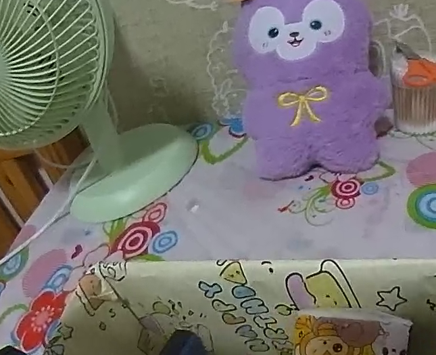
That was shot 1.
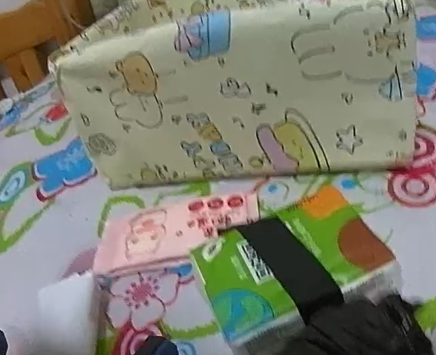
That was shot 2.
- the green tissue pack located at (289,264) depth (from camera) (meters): 0.16
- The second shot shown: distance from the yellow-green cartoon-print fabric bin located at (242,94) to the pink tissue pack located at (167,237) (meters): 0.08
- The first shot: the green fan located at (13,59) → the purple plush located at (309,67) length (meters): 0.26
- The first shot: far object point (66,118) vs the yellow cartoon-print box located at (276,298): point (66,118)
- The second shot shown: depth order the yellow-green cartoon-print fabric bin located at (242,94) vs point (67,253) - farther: point (67,253)
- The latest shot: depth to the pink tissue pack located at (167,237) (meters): 0.21
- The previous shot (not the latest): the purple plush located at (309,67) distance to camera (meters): 0.36
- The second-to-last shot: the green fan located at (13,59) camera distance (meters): 0.31
